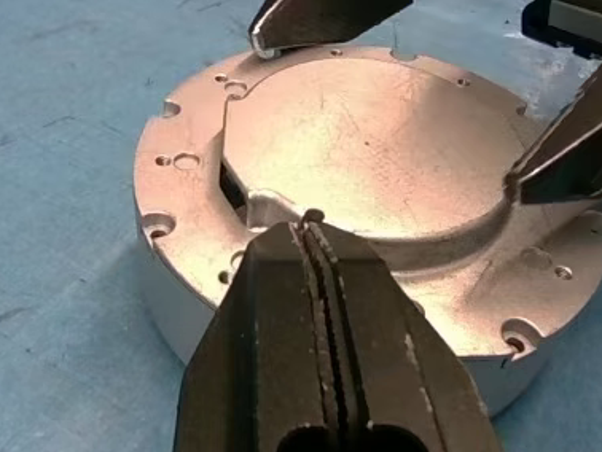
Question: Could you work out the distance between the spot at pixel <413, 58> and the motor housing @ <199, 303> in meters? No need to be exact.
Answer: 0.08

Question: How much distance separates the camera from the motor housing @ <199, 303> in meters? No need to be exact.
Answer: 0.10

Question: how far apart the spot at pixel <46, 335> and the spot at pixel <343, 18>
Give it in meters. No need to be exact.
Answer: 0.10

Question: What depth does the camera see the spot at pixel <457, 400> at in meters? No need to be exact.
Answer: 0.07

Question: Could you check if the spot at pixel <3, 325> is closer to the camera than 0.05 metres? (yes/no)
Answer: no

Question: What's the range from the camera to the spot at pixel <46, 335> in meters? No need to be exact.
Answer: 0.13

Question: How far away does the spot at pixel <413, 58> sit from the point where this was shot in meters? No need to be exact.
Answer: 0.15

